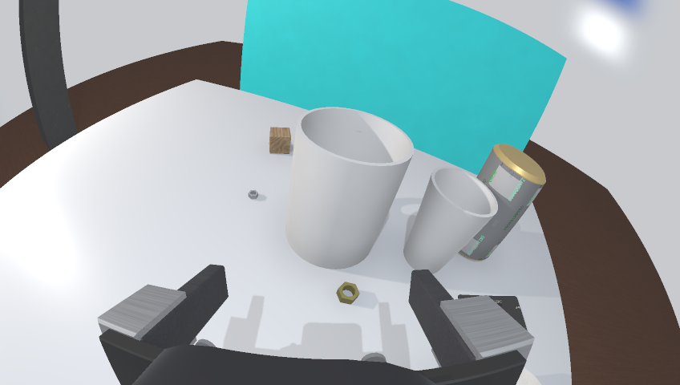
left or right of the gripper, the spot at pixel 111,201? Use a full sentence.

In this image, the spot at pixel 111,201 sits on the gripper's left.

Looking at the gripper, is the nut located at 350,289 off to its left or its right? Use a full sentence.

To line up with the nut located at 350,289, the gripper must shift right.

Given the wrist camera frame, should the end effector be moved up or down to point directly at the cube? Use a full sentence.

To face the cube head-on, the arm should shift in its camera frame up.

